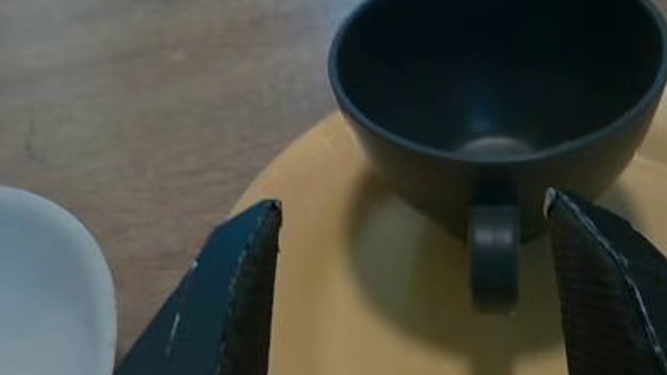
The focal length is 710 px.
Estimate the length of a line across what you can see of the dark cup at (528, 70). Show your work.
Real size: about 10.0 cm
Endpoints: (371, 160), (650, 1)
Apparent size = sqrt((650 - 371)^2 + (160 - 1)^2) = 321 px
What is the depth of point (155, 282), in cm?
26.7
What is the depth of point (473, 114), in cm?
26.8
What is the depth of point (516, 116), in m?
0.266
